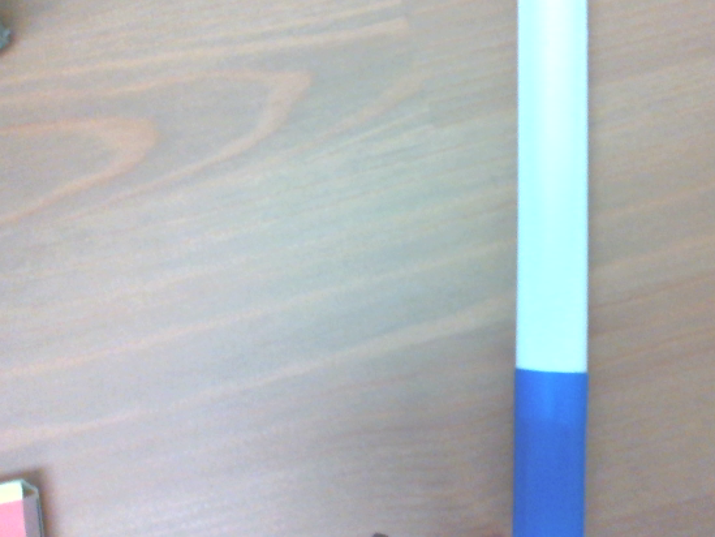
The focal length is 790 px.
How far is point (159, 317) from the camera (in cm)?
17.0
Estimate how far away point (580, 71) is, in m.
0.167
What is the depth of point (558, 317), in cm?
15.8
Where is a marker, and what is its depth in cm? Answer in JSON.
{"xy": [552, 158], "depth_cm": 16.3}
